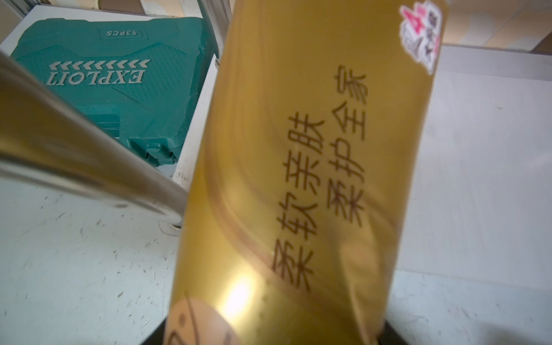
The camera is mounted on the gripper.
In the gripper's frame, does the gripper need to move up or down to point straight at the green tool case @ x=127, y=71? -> up
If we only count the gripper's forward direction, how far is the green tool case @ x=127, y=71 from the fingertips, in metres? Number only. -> 0.187
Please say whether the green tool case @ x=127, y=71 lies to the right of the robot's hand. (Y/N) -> N
